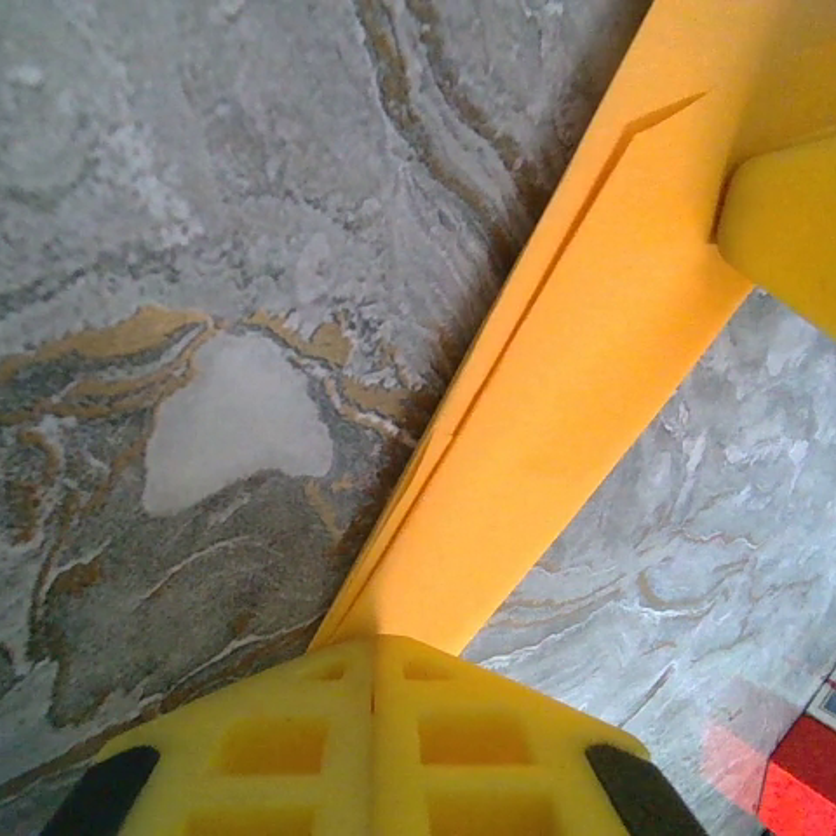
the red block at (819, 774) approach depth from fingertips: 0.128 m
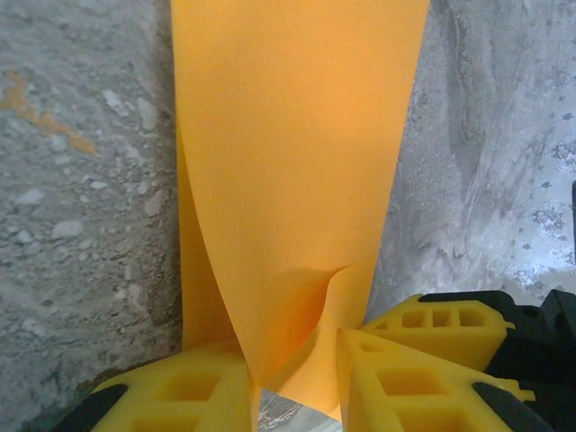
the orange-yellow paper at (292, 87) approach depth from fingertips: 0.025 m
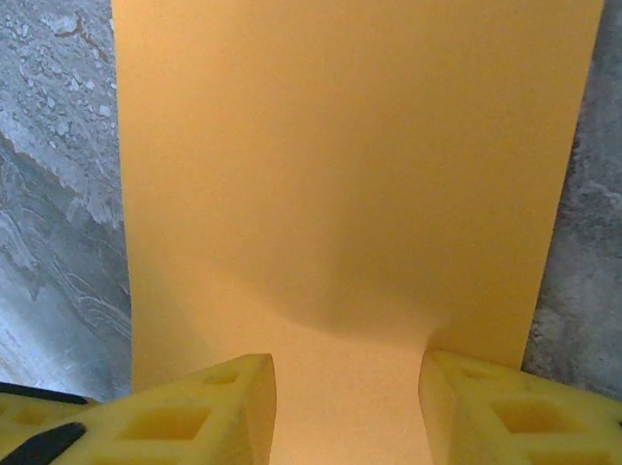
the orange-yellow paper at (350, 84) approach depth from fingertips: 0.013 m
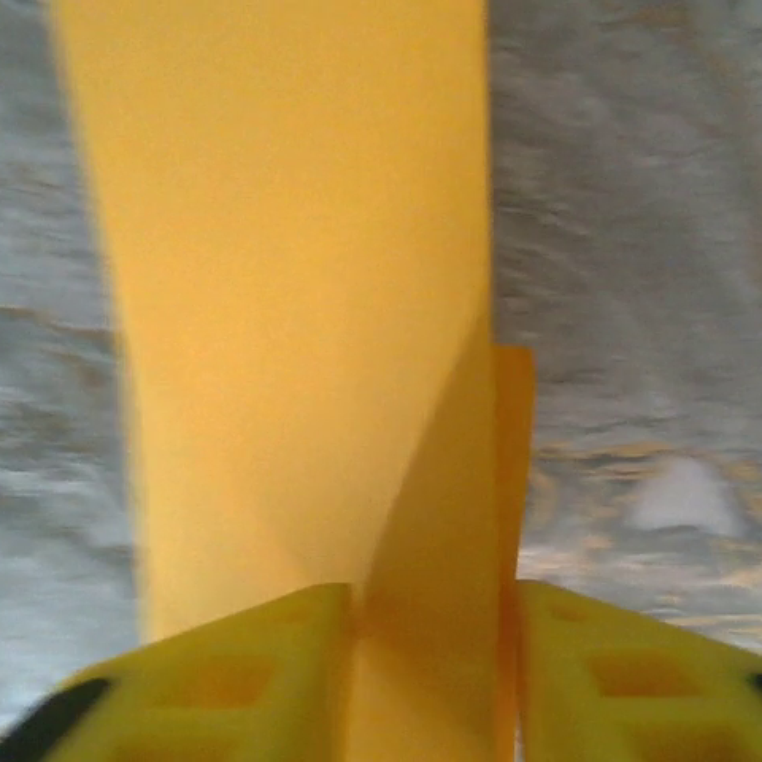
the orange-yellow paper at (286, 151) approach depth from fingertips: 0.054 m
